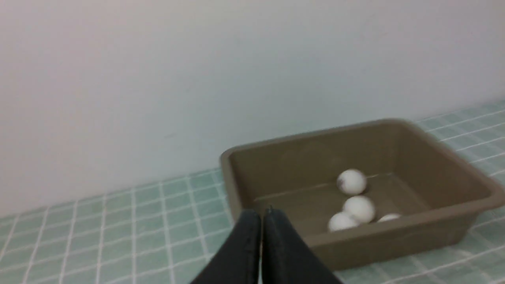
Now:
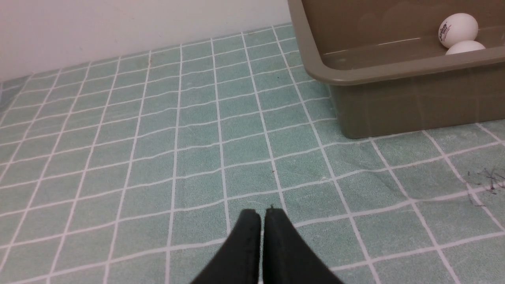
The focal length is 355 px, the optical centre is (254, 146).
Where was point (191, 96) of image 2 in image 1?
[144, 242]
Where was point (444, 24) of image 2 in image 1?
[340, 179]
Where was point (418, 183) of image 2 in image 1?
out of view
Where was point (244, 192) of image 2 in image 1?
out of view
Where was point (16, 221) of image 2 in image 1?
out of view
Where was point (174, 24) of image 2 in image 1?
[128, 171]
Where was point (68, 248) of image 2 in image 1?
out of view
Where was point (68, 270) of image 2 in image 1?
out of view
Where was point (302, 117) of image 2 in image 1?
hidden
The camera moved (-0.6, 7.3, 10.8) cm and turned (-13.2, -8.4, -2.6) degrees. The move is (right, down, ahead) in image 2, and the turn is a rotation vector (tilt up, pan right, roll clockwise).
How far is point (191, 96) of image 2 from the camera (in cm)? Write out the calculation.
Match in image 1: (144, 242)
Lens distortion: small
Without the rotation = (144, 242) rotated by (13.2, 8.4, 2.6) degrees = (200, 153)
Shift in y = 153 - 96 = 57 px
Pixels from centre = 153 - 146 = 7 px
Depth = (focal length · move down - pixels from centre · move ahead) / shift = (355 · 7.3 - 7 · 10.8) / 57 = (2591.5 - 75.6) / 57 = 2515.9 / 57 = 44.1 cm
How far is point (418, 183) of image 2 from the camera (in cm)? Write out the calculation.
Match in image 1: out of view, so can't triangulate
Depth by eye ≈ 28.8 cm
